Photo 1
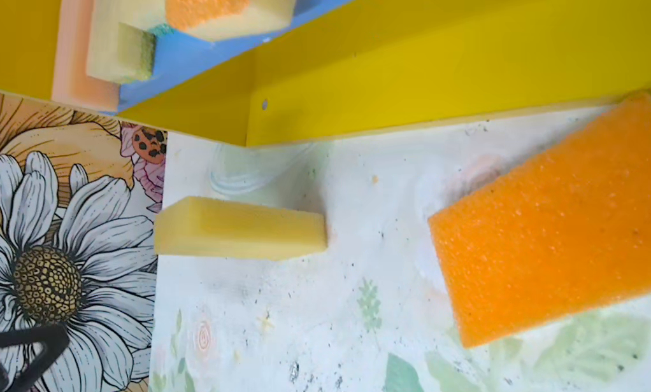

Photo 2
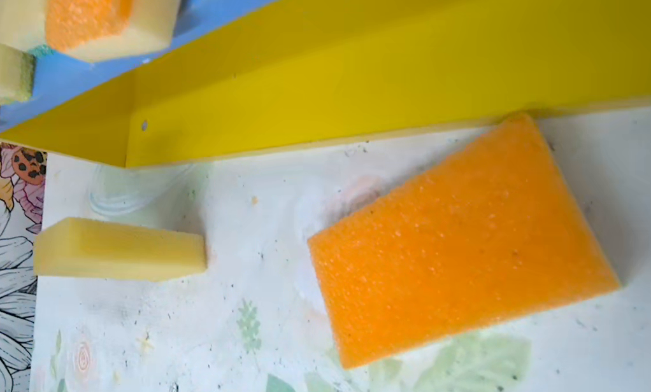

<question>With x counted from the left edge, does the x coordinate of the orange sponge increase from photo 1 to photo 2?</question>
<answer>no</answer>
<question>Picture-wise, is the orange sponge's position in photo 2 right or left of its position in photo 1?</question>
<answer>left</answer>
